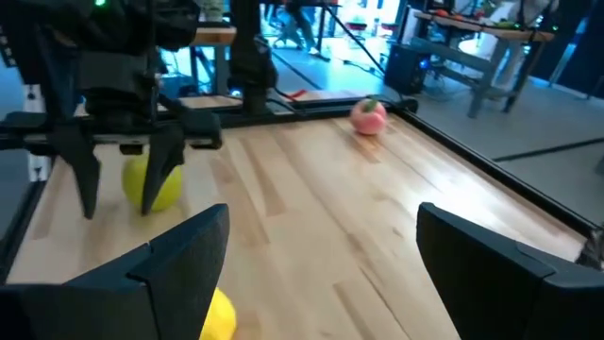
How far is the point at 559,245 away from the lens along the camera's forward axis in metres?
0.44

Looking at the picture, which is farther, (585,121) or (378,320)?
(585,121)

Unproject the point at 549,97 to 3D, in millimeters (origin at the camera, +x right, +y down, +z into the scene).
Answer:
(3556, -1043, 4369)

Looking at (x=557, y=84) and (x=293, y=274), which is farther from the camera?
(x=557, y=84)

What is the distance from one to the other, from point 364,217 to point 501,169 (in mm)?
332

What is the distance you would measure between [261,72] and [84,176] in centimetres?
41.1

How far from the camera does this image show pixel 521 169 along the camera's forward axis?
2531 mm

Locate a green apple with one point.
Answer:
(138,178)

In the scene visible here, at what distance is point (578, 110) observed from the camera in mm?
3990

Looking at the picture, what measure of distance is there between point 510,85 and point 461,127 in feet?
3.78

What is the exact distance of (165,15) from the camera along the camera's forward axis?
0.32 m

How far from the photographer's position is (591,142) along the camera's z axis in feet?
10.34

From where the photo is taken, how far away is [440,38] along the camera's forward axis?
4.26 metres

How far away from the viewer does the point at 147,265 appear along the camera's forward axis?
0.06 meters

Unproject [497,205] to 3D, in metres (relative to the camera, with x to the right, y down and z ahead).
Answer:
(0.331, 0.058, 0.516)

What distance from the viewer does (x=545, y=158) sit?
2737 mm

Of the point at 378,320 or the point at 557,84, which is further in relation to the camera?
the point at 557,84

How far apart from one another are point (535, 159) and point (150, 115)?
10.722 feet
